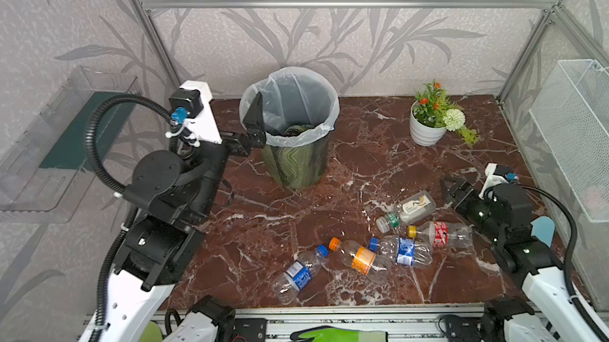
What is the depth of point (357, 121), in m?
1.162
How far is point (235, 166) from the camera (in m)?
1.052
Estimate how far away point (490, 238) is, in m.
0.663
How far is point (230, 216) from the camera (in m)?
0.937
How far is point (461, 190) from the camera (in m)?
0.733
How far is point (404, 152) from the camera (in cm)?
108.2
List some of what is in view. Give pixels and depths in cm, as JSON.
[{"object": "white pot with artificial flowers", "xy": [433, 112], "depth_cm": 99.5}]
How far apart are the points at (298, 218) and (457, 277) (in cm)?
43.6
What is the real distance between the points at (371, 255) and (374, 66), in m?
0.639
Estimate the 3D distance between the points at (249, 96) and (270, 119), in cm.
14.1
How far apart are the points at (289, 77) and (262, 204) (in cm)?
37.2
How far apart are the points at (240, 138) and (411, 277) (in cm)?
60.3
